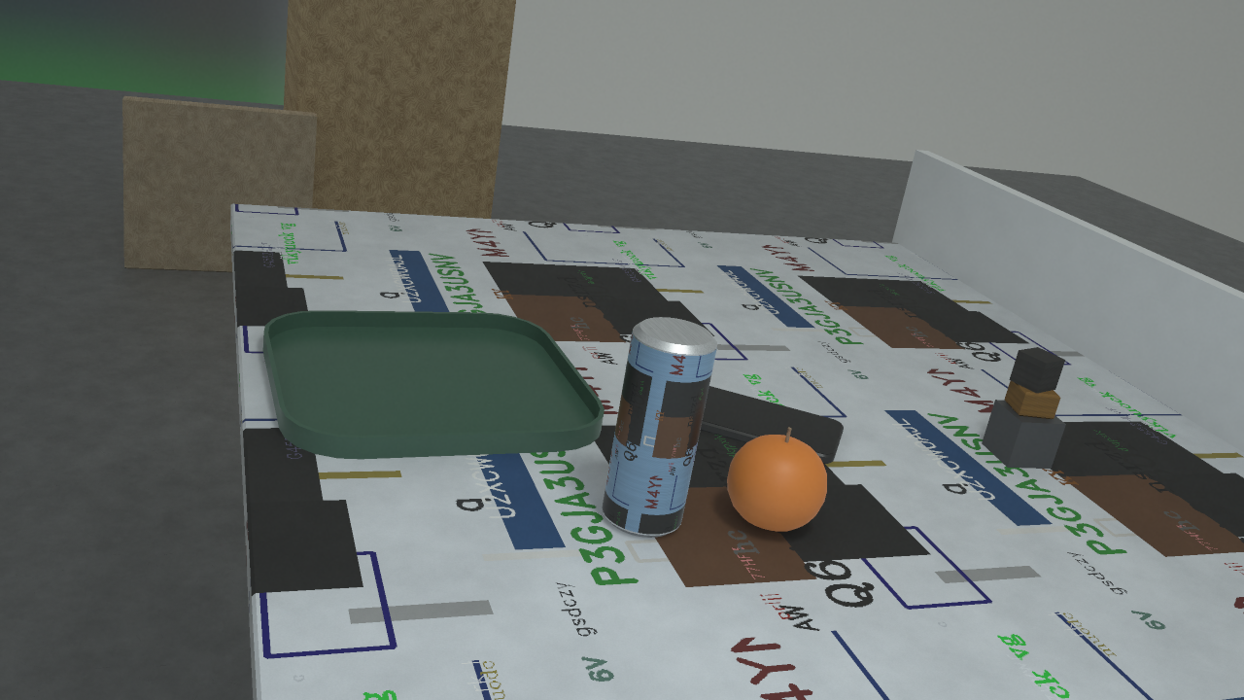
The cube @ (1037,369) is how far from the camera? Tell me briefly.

It's about 0.886m away.

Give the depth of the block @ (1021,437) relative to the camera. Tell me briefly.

It's about 0.893m away.

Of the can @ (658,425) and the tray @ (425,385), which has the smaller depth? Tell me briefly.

The can, it seems.

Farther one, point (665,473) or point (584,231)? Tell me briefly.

I think point (584,231).

